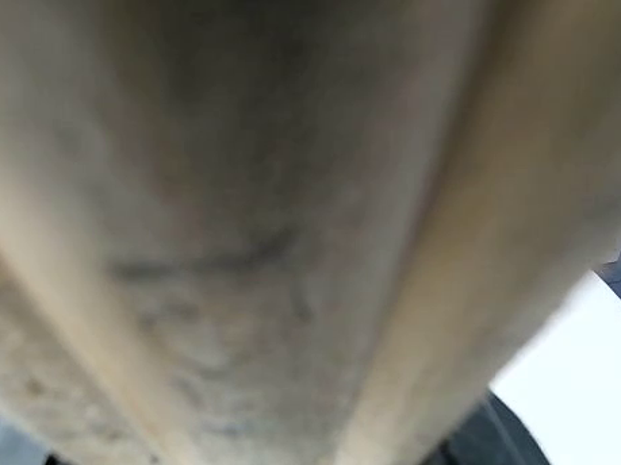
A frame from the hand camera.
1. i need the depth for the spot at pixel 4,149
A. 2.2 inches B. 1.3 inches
B
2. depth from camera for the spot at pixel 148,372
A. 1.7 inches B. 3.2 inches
A
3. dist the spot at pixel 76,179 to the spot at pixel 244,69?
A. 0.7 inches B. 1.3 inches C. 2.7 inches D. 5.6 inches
A
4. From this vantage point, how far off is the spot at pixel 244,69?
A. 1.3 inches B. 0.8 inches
A
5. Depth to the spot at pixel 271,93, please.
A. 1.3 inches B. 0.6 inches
A
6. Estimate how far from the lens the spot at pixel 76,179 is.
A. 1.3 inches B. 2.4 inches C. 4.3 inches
A
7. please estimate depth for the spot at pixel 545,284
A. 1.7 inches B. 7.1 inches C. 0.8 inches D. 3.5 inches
A
